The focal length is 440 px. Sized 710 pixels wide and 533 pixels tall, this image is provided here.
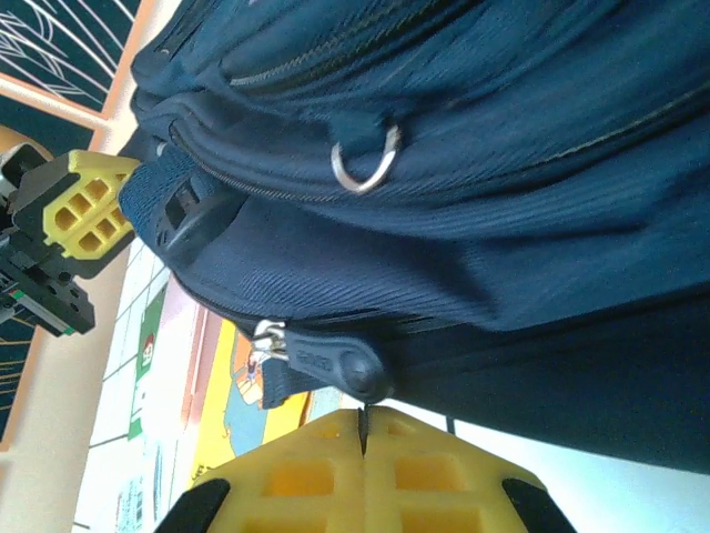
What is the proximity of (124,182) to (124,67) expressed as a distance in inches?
15.85

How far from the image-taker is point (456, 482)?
0.069 m

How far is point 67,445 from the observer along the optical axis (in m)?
0.685

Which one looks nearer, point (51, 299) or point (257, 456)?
point (257, 456)

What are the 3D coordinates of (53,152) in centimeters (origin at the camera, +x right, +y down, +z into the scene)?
(-48.0, -18.9, 69.1)

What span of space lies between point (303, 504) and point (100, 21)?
2.014 feet

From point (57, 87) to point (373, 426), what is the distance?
69.4 cm

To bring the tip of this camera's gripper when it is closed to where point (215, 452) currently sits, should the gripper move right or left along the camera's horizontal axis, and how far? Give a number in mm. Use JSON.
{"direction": "left", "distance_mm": 89}

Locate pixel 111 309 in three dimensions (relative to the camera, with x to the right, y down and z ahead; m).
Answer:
(-0.445, 0.070, 0.797)

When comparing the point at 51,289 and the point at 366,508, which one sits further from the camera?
the point at 51,289

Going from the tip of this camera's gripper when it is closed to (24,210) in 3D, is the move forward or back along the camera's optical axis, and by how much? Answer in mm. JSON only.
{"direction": "forward", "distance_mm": 123}

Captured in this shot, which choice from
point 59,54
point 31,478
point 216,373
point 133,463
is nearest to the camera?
point 216,373

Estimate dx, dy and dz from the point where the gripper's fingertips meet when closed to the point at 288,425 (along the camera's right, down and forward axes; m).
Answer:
(-0.034, 0.040, 0.117)

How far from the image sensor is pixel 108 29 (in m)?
0.507

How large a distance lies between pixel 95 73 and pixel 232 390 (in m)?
0.506

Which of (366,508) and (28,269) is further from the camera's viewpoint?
(28,269)

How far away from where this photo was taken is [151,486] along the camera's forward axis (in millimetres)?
380

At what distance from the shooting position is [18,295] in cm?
22.9

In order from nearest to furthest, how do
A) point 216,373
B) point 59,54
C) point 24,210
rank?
point 24,210 → point 216,373 → point 59,54

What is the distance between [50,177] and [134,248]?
591 millimetres

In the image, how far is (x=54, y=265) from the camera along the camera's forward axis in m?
0.235

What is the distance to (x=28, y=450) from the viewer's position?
658mm

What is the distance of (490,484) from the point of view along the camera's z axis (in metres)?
0.061

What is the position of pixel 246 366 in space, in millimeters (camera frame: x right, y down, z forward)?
(-66, 59, 268)

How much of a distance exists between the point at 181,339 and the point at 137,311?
12.87 inches

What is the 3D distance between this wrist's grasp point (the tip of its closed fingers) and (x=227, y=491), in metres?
0.038

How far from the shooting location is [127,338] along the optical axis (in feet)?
2.125
